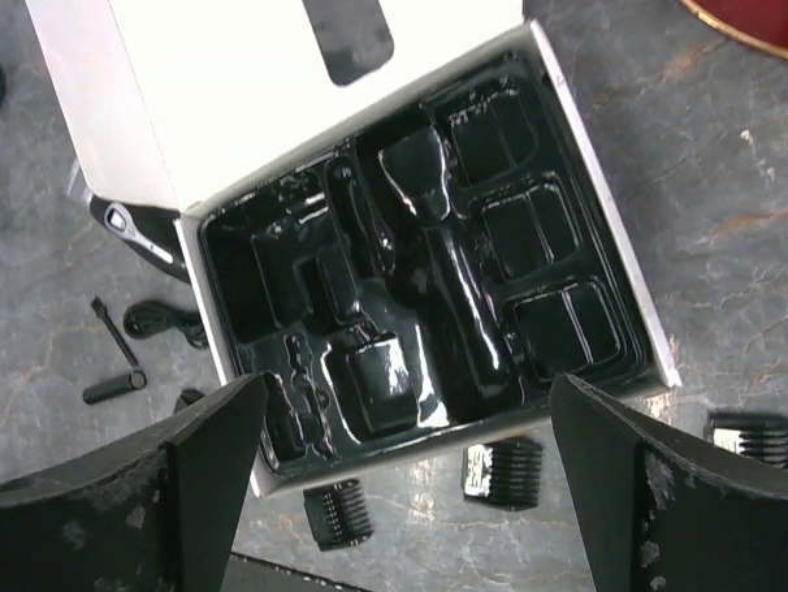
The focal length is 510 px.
Prompt: Were the photo reflected across its horizontal midline, where would the red plate at x=778, y=26 end up, right or left?
Response: Right.

Prompt: If the wrist turned the camera away from the red plate at x=778, y=26, would it be turning left or right?
Response: Left.

